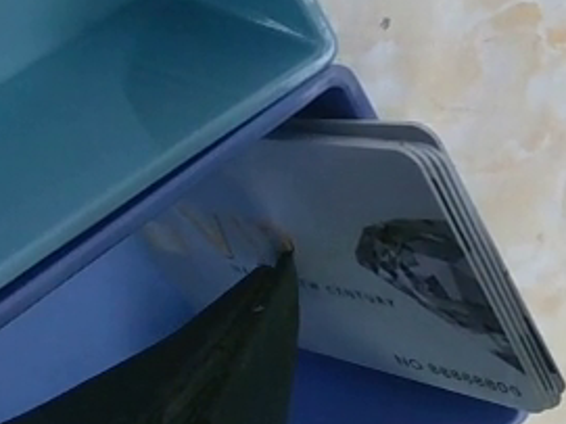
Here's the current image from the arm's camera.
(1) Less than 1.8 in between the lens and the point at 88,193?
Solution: no
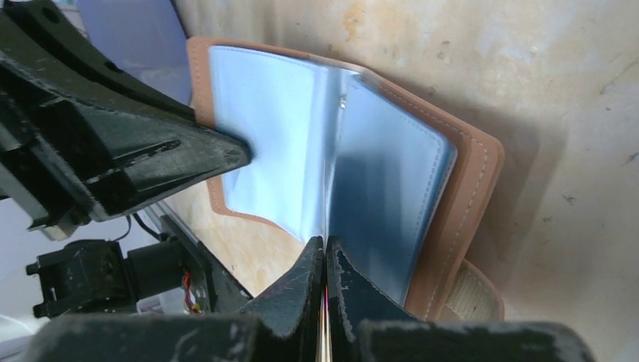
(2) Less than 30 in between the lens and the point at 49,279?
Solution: yes
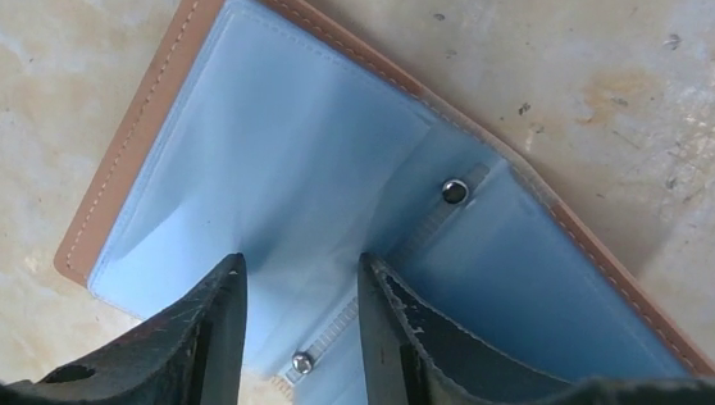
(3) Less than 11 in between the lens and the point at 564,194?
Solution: yes
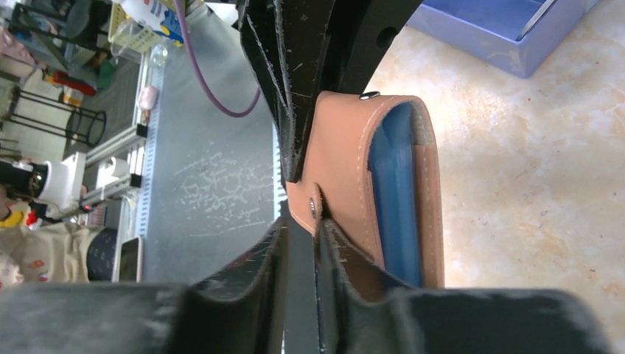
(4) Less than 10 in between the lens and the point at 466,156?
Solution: no
